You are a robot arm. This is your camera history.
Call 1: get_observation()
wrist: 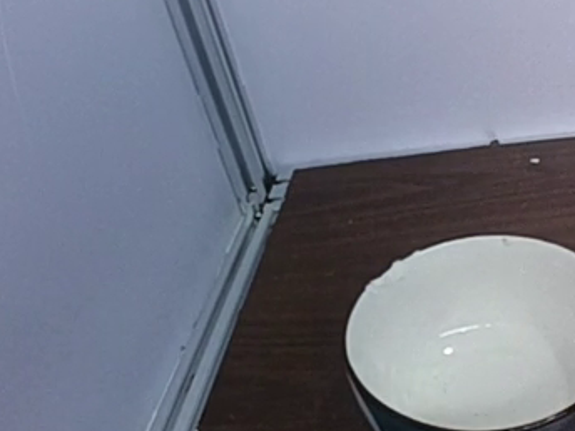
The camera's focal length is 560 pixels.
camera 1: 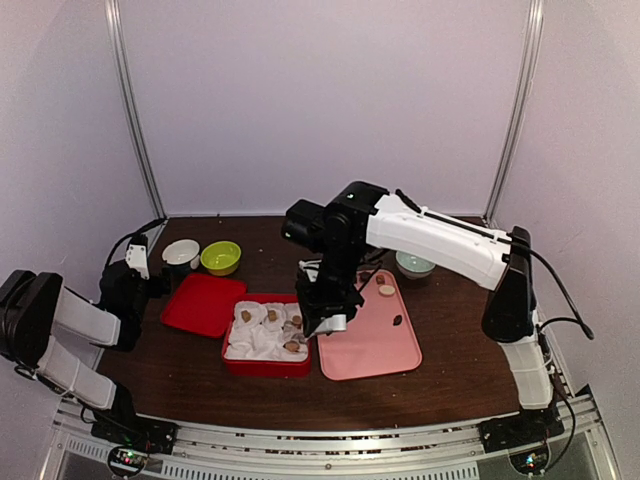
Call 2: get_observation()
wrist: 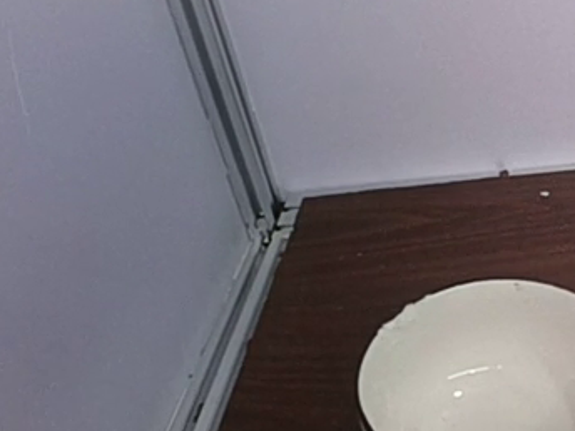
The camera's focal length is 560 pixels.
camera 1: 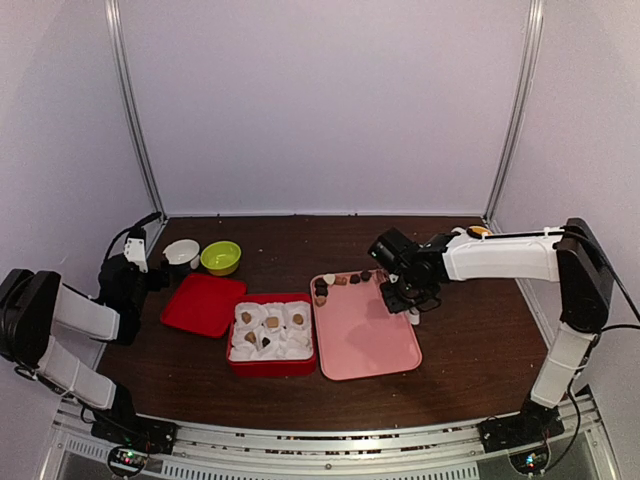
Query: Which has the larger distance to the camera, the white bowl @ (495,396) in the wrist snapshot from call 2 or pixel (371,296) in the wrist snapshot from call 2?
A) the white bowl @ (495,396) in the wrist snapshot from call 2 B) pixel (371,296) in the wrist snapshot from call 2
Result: B) pixel (371,296) in the wrist snapshot from call 2
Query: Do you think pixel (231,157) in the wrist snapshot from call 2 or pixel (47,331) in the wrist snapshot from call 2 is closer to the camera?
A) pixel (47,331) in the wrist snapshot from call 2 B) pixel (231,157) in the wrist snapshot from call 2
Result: A) pixel (47,331) in the wrist snapshot from call 2
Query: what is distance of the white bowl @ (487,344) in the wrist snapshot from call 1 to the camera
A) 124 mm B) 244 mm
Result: B) 244 mm
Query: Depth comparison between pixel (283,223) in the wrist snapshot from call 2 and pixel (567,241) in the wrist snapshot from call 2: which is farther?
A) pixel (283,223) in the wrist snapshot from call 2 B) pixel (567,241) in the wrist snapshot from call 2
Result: A) pixel (283,223) in the wrist snapshot from call 2
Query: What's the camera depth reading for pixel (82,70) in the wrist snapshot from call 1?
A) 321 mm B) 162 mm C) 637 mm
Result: A) 321 mm
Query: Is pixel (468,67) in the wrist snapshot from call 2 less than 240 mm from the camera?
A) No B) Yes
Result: A) No
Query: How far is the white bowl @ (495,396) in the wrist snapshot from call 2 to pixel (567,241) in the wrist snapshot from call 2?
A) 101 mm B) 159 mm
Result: B) 159 mm
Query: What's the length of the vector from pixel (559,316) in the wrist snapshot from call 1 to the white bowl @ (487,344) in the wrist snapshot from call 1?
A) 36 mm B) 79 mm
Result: A) 36 mm
